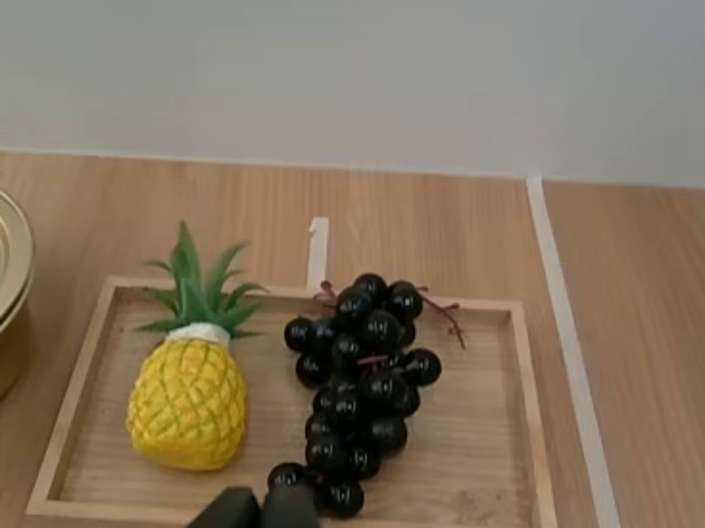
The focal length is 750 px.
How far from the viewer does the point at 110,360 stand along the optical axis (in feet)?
1.44

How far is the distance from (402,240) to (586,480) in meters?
0.21

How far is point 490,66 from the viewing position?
0.53 metres

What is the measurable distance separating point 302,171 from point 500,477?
0.29 m

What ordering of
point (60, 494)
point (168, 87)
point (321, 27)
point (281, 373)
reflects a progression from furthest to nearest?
1. point (168, 87)
2. point (321, 27)
3. point (281, 373)
4. point (60, 494)

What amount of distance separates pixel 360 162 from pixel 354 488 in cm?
29.7

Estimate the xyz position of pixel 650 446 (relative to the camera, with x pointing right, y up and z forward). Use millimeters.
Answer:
(173, -106, 424)

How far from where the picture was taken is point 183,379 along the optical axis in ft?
1.19

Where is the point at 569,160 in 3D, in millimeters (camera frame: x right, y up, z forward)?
(167, 79, 580)

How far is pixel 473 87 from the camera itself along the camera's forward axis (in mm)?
536

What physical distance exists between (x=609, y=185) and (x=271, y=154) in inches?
10.46

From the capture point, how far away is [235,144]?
576 mm

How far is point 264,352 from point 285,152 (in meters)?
0.19

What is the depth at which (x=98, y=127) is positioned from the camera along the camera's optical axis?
566 millimetres

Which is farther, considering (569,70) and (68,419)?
(569,70)

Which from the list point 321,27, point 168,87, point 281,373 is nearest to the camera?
point 281,373

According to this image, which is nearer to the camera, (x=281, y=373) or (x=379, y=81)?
(x=281, y=373)

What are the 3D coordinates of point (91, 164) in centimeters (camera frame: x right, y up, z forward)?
(-20.0, 7.6, 57.5)

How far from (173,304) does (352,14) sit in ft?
0.74

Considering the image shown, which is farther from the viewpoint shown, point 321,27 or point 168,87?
point 168,87

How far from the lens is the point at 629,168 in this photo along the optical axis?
1.913 ft

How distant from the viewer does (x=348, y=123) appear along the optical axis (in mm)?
561

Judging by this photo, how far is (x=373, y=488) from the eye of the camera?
38.8 centimetres
